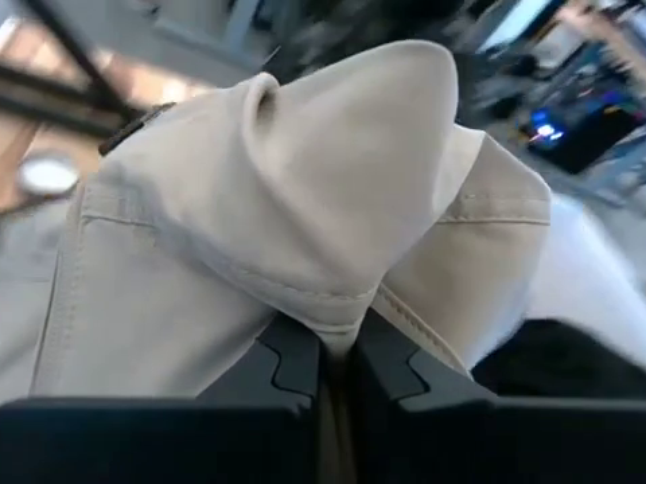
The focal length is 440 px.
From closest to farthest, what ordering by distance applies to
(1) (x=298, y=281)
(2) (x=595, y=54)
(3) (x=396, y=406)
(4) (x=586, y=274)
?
(3) (x=396, y=406) < (1) (x=298, y=281) < (4) (x=586, y=274) < (2) (x=595, y=54)

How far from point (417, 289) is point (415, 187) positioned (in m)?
0.026

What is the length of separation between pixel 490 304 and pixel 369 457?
0.055 m

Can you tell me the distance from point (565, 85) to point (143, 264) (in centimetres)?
336.9

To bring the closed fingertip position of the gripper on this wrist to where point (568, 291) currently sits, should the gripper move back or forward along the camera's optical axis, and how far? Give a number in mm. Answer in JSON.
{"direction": "forward", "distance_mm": 365}

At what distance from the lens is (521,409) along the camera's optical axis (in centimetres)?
3.6

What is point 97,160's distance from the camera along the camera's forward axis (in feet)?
1.630

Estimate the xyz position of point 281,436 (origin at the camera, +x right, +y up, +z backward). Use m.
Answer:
(-0.003, -0.016, -0.035)

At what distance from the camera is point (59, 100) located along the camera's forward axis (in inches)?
20.04

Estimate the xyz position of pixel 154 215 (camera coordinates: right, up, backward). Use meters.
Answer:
(-0.040, 0.006, -0.101)

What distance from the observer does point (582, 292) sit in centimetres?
47.4

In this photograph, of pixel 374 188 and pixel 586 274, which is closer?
pixel 374 188

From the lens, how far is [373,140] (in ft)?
0.309

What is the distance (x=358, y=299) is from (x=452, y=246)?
0.034 metres

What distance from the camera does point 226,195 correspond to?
0.094 metres

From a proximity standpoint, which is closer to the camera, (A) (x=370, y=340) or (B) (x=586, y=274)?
(A) (x=370, y=340)

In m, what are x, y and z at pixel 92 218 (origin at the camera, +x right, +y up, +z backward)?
(-0.058, 0.006, -0.105)

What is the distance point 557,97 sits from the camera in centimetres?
294.1

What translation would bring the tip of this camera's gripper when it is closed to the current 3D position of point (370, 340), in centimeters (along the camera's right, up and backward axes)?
(0.8, 0.2, 3.4)

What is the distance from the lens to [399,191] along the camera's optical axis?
0.306ft

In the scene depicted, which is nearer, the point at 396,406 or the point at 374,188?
the point at 396,406

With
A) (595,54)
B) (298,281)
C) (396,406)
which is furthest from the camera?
(595,54)

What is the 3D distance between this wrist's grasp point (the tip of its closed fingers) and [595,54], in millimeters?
3373

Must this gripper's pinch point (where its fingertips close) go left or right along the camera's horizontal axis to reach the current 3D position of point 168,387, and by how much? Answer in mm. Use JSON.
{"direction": "left", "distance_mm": 35}

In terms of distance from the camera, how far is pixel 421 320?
0.104 m

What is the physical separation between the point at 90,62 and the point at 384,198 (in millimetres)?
496
